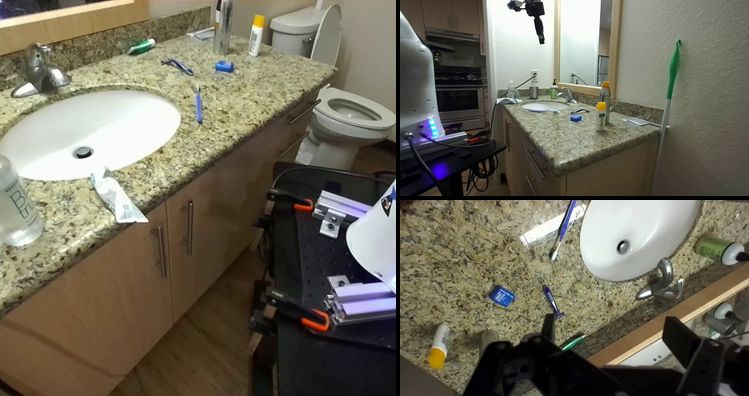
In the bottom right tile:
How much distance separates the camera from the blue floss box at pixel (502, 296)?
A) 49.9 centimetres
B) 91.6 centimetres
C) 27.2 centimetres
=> A)
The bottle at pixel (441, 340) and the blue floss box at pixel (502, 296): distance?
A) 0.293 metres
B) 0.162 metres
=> B)
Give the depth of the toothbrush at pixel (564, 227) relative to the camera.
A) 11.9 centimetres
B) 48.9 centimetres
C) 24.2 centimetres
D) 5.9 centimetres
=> B)
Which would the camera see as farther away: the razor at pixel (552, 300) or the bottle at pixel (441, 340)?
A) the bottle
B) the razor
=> B)
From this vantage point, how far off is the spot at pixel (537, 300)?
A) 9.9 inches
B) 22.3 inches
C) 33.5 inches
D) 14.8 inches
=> B)
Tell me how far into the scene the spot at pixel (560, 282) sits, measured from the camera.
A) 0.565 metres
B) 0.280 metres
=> A)
